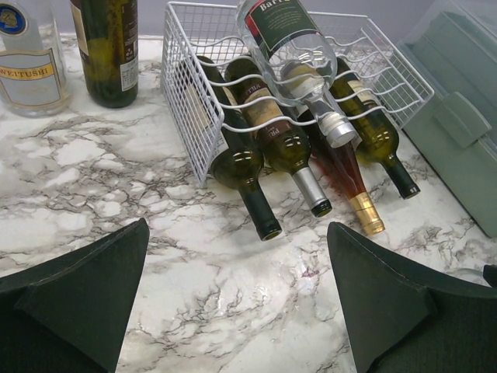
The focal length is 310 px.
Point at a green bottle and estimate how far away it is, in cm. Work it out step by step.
Pixel: (106, 23)
Edges: (80, 54), (137, 52)
Span in the image = sqrt((137 - 80)**2 + (54 - 52)**2) = 57 px
True span ~ 7.0 cm
Distance from the camera = focal length * true span / span in the image = 310 * 7.0 / 57 = 38.1 cm
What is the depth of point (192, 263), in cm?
37.4
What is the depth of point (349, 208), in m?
0.49
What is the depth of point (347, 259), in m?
0.12
